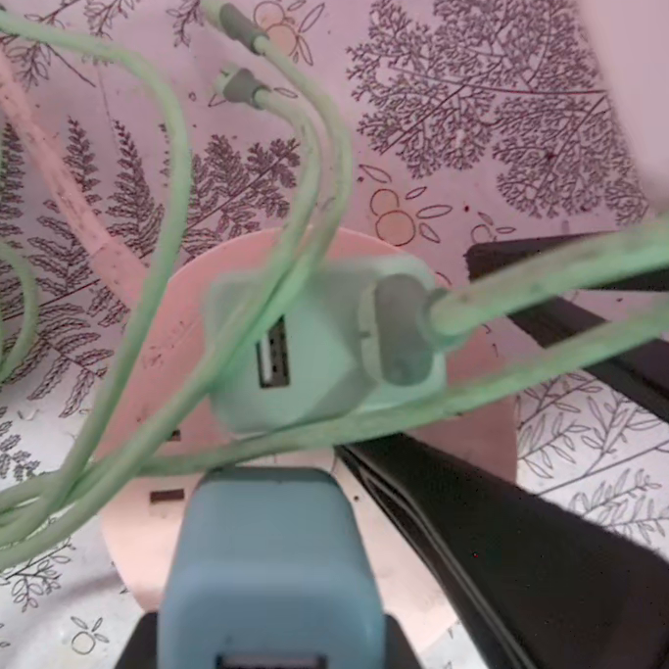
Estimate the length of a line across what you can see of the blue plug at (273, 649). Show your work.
Real size ≈ 2.6 cm
Edge pixels: (159, 648), (383, 651)
Size in the image = √((383 − 159)² + (651 − 648)²) = 224 px
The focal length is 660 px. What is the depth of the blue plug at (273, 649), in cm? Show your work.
Distance from the camera = focal length × real size / size in the image = 660 × 2.6 / 224 = 7.7 cm
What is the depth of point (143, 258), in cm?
18.2
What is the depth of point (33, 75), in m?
0.184
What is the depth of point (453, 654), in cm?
18.0
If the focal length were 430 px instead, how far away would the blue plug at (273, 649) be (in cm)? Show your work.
Distance from the camera = focal length × real size / size in the image = 430 × 2.6 / 224 = 5.0 cm
